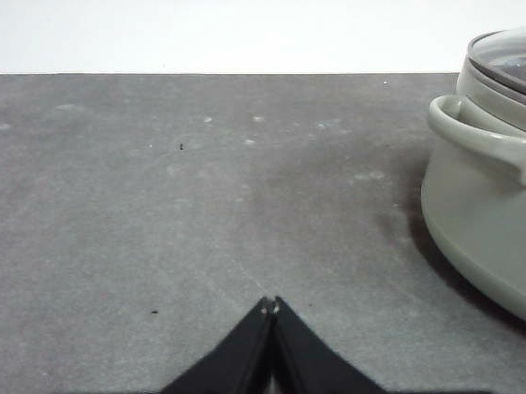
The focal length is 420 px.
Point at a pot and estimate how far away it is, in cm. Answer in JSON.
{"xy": [493, 180], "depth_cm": 24.4}
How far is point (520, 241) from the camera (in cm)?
24.4
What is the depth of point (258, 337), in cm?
10.2
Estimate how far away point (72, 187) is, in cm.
39.3
